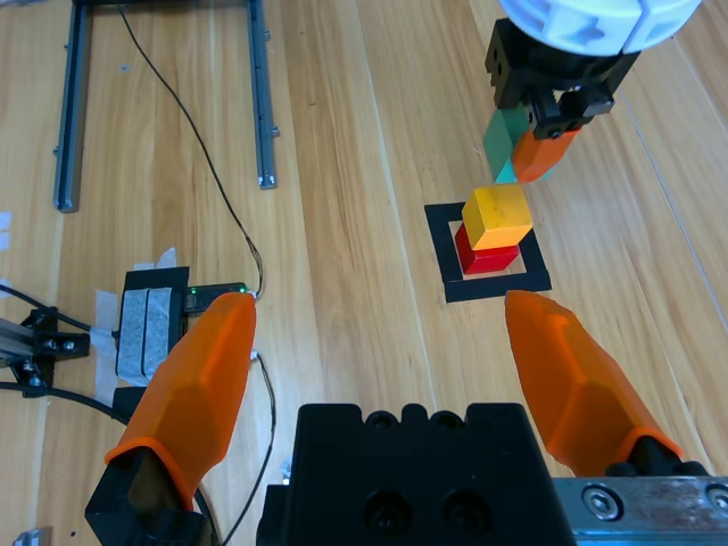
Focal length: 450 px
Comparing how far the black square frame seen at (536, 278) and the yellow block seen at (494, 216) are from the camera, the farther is the black square frame.
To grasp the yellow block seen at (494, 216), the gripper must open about 5 centimeters.
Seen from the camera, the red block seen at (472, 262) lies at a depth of 39 centimeters.
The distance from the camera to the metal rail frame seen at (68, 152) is 43 centimeters.
